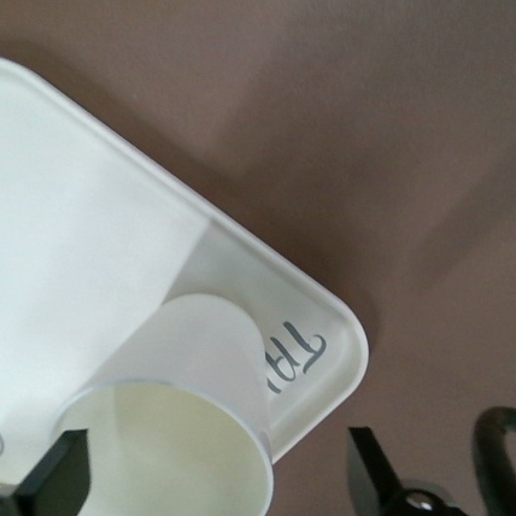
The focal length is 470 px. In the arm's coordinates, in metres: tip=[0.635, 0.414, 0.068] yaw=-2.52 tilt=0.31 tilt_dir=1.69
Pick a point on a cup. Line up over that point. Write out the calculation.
Cup: pixel (176, 446)
Going straight down, the gripper lands at: (225, 411)
Gap right in the image ≈ -0.018 m
Gap up in the image ≈ -0.013 m
Image right, in the arm's axes = (cos(yaw), sin(yaw)) = (cos(-2.52), sin(-2.52)) = (-0.813, -0.582)
Image up, in the arm's axes = (-sin(yaw), cos(yaw)) = (0.582, -0.813)
Move = gap right × image right + gap up × image up = -0.018 × (-0.813, -0.582) + (-0.013) × (0.582, -0.813) = (0.007, 0.021) m
New position = tip + move = (0.635, 0.414) + (0.007, 0.021) = (0.642, 0.435) m
Distance to move = √(0.007² + 0.021²) = 0.022 m
Lined up before moving (within 0.02 m)? 0.022 ≥ 0.02, so no
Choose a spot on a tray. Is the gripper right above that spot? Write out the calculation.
Tray: pixel (17, 217)
Going straight down, the gripper lands at: (225, 411)
Gap right in the image ≈ -0.105 m
Gap up in the image ≈ 0.060 m
Image right, in the arm's axes = (cos(yaw), sin(yaw)) = (cos(-2.52), sin(-2.52)) = (-0.813, -0.582)
Image up, in the arm's axes = (-sin(yaw), cos(yaw)) = (0.582, -0.813)
Move = gap right × image right + gap up × image up = -0.105 × (-0.813, -0.582) + 0.060 × (0.582, -0.813) = (0.120, 0.012) m
New position = tip + move = (0.635, 0.414) + (0.120, 0.012) = (0.755, 0.426) m
Distance to move = √(0.120² + 0.012²) = 0.121 m
Lined up (within 0.02 m)? 0.121 ≥ 0.02, so no
